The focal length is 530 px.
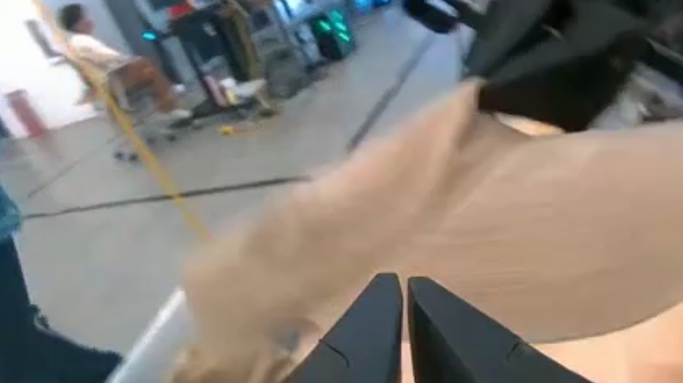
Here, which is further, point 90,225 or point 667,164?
point 90,225

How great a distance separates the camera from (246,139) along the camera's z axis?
418.2 centimetres

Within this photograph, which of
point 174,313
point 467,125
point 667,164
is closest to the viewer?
point 667,164

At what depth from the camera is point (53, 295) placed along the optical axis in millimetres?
2935

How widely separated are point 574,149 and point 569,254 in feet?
0.124

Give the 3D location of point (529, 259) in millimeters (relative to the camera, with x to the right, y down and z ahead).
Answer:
(55, 20, 153)

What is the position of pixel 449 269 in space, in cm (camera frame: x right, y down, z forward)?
(3.3, 2.4, 16.1)

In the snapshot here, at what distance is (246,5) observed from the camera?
178.84 inches

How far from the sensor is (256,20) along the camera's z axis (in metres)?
4.629

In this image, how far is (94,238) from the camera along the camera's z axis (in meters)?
3.463

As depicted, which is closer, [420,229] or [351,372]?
[351,372]

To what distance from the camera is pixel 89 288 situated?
2854 mm

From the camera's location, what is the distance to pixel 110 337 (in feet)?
7.718

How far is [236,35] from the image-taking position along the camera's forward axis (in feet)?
14.874

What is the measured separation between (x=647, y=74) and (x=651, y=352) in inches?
9.79

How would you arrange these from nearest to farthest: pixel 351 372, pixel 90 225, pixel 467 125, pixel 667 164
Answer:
pixel 351 372 < pixel 667 164 < pixel 467 125 < pixel 90 225

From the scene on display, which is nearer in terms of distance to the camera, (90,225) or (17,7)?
(90,225)

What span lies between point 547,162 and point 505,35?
3.03 inches

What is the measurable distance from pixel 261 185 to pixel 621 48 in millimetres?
3136

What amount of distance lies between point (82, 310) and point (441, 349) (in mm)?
2952

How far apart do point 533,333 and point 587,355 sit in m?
0.303

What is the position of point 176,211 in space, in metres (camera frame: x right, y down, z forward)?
(-1.049, 0.131, 3.375)

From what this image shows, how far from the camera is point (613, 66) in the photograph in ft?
0.749
